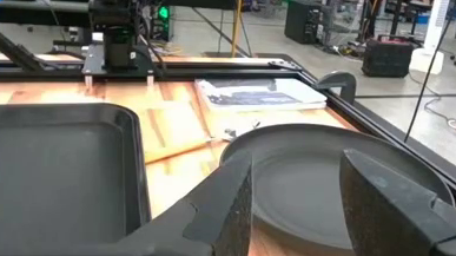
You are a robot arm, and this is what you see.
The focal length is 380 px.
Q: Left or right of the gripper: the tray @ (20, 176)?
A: For alignment with the tray @ (20, 176), the direction of travel is left.
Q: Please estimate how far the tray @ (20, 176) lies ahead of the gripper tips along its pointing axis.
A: Only counting the approach direction, the tray @ (20, 176) is forward of the fingertip plane by 0.256 metres.
